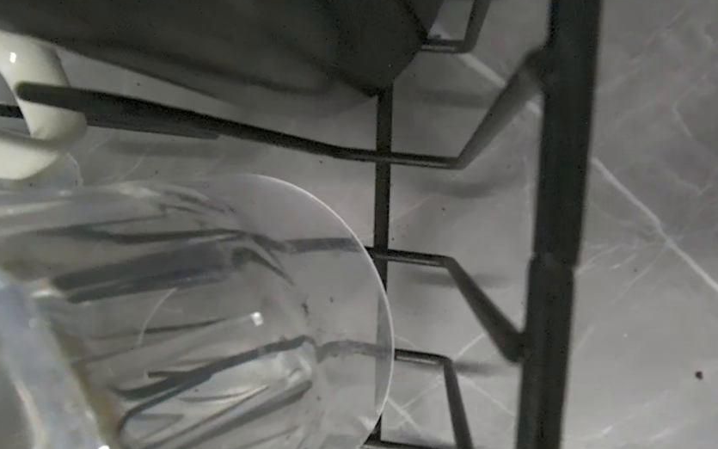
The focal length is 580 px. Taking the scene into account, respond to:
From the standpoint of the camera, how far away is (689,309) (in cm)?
14.6

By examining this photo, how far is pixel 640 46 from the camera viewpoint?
0.495ft

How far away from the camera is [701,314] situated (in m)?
0.14

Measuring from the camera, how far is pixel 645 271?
0.15m

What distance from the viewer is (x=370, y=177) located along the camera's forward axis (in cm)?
18.2

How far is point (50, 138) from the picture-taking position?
0.14 m

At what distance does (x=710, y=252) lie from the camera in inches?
5.64
